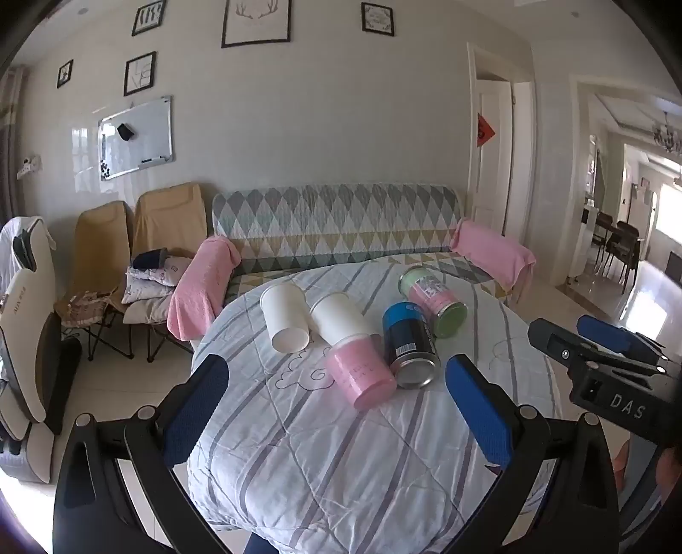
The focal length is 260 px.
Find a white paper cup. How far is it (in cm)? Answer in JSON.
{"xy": [282, 302], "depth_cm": 36.6}
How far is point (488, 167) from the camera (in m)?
2.292
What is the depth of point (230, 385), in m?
0.297
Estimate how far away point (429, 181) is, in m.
1.698
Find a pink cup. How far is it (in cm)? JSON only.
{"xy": [361, 372], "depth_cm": 25.9}
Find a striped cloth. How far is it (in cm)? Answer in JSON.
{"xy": [287, 464], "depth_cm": 20.6}
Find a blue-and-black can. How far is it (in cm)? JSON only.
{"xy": [413, 360], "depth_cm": 27.2}
